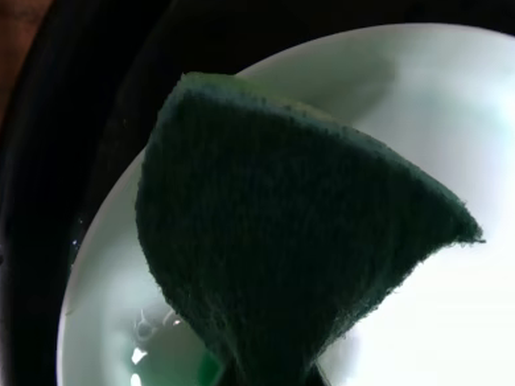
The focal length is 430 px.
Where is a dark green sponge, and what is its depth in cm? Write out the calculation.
Position in the image: (281, 217)
Endpoints: (176, 88), (365, 314)
Span in pixels = sqrt((365 - 176)**2 + (314 - 88)**2) = 295 px
True span ~ 6.0 cm
Depth = focal length * true span / span in pixels = 430 * 6.0 / 295 = 8.7 cm
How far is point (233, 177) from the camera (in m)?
0.084
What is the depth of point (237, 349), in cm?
8.2
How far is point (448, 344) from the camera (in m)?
0.145
